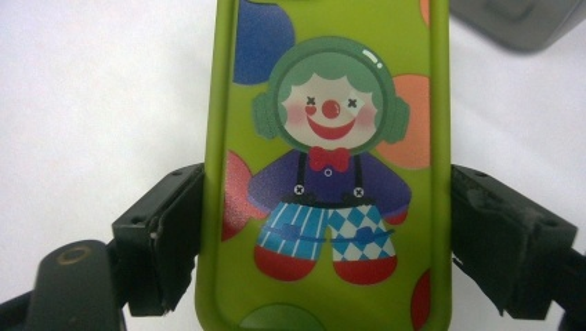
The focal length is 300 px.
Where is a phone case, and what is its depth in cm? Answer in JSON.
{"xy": [324, 255], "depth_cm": 8.1}
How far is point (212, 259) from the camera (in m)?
0.08
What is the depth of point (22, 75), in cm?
16.3
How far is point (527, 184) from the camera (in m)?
0.14
